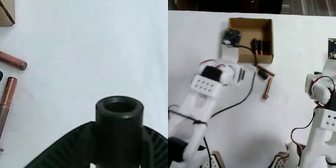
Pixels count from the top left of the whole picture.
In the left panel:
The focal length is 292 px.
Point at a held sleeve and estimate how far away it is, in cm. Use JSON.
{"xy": [119, 124], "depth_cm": 12.4}
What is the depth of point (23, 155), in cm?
27.0
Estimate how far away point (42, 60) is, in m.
0.290
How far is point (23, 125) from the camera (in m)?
0.275
